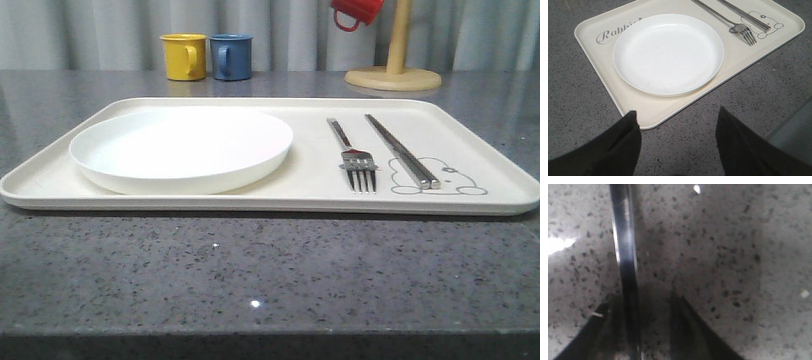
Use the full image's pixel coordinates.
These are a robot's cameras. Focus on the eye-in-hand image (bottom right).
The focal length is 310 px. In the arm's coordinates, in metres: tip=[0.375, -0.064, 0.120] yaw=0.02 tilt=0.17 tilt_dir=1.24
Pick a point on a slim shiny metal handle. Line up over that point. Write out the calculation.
Slim shiny metal handle: at (619, 193)
Spot straight below the gripper: (644, 314)
Gap right in the picture ≈ -0.008 m
Gap up in the picture ≈ 0.050 m
Picture right, in the arm's axes = (cos(yaw), sin(yaw)) = (cos(0.02), sin(0.02)) = (1.000, 0.020)
Picture up, in the arm's axes = (-sin(yaw), cos(yaw)) = (-0.020, 1.000)
Move = gap right × picture right + gap up × picture up = -0.008 × (1.000, 0.020) + 0.050 × (-0.020, 1.000) = (-0.009, 0.050) m
New position = tip + move = (0.375, -0.064) + (-0.009, 0.050) = (0.366, -0.014) m
Distance to move = √((-0.009)² + 0.050²) = 0.051 m
Already lined up (within 0.02 m)? 0.051 ≥ 0.02, so no
